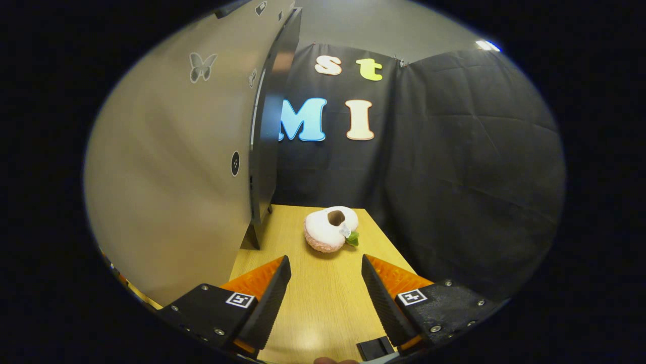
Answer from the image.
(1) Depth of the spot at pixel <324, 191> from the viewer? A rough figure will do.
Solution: 32 inches.
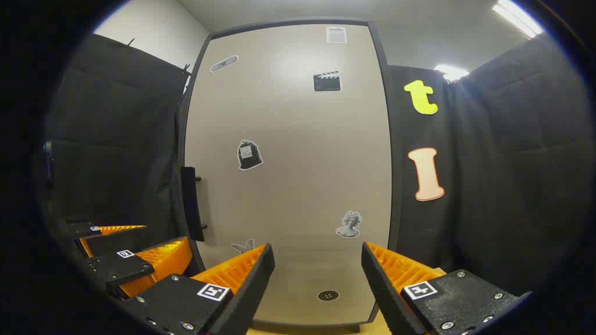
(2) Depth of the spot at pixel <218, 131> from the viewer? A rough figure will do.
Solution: 11 inches.
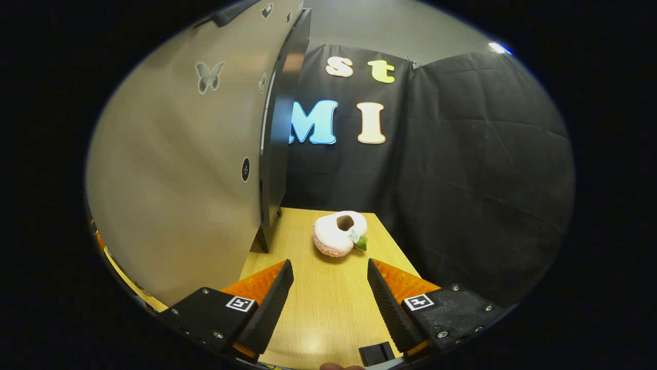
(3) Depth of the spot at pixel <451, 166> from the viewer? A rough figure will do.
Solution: 23 inches.
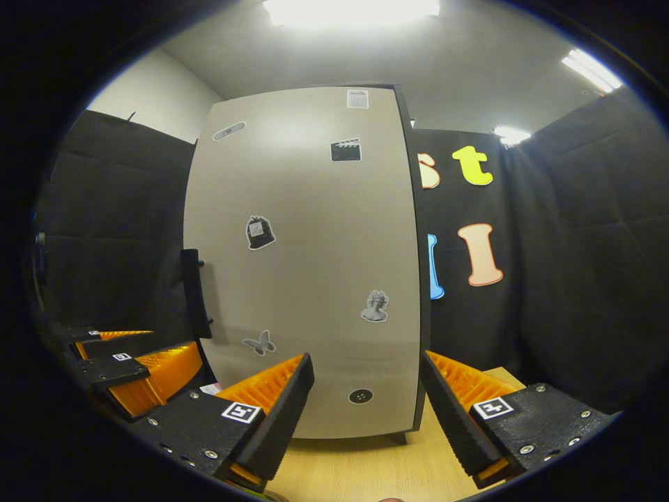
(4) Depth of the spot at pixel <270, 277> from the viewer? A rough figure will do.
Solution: 11 inches.
